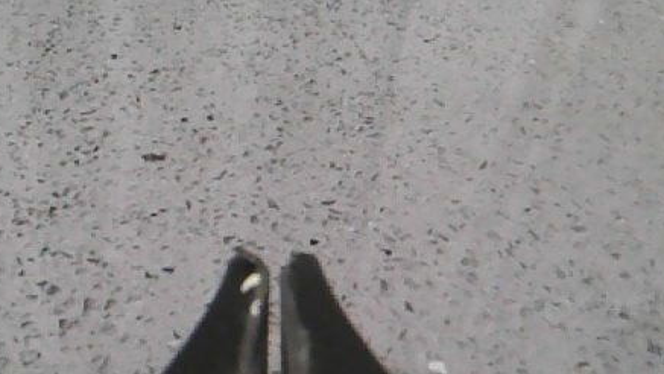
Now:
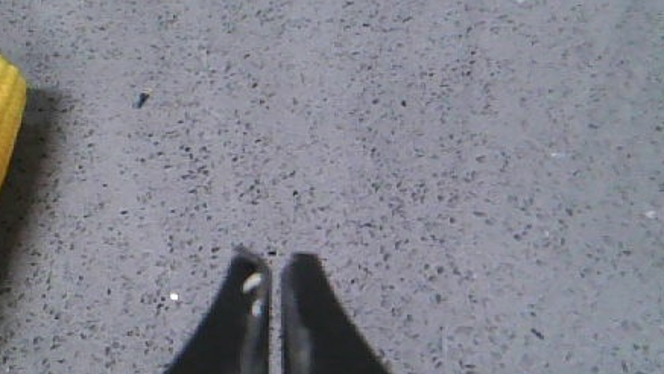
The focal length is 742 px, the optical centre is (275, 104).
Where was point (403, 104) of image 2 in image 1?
out of view
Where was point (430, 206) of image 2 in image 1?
[341, 13]
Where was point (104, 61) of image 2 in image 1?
out of view
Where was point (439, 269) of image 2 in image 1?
[344, 53]
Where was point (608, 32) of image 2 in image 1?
out of view
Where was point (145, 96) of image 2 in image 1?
out of view
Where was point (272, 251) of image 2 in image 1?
[176, 26]
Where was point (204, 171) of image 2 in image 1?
out of view
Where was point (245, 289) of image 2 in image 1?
on the gripper
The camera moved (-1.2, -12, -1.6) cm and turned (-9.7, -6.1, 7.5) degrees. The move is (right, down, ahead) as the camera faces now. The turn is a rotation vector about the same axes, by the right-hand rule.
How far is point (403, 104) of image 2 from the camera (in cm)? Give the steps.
In image 1: out of view, so can't triangulate
Estimated depth ≈ 30.8 cm
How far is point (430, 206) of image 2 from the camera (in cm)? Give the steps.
In image 1: (341, 13)
Lens distortion: small
Without the rotation = (341, 13) rotated by (9.7, 6.1, -7.5) degrees = (404, -134)
Parallax in y = -134 - 206 = -340 px
Pixels from centre = -134 - 104 = -238 px
Depth = (focal length * move down - pixels from centre * move ahead) / parallax = (742 * (-12) - (-238) * (-1.6)) / (-340) = (-8904 - 380.8) / (-340) = -9284.8 / (-340) = 27.3 cm
